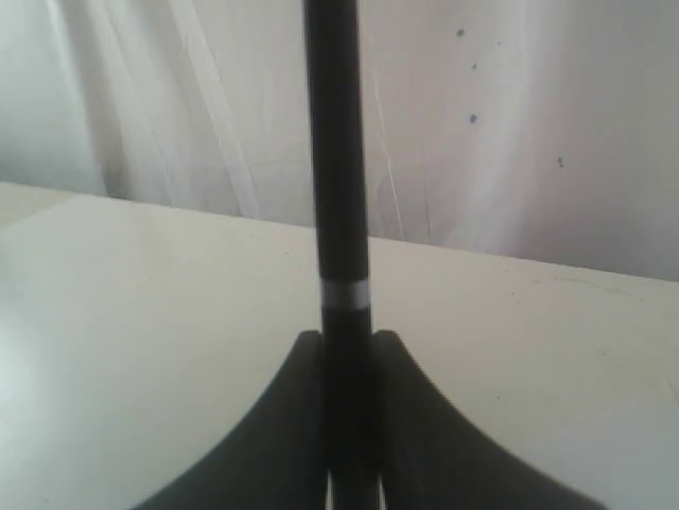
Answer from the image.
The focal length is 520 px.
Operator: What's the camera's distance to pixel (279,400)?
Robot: Pixel (279,400) sits about 8.6 cm away.
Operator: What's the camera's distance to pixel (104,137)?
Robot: Pixel (104,137) sits about 128.3 cm away.
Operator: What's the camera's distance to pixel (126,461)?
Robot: Pixel (126,461) sits about 43.4 cm away.
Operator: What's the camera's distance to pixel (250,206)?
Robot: Pixel (250,206) sits about 103.2 cm away.
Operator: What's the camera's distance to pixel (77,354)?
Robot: Pixel (77,354) sits about 59.9 cm away.
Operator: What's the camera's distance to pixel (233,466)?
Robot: Pixel (233,466) sits about 6.8 cm away.
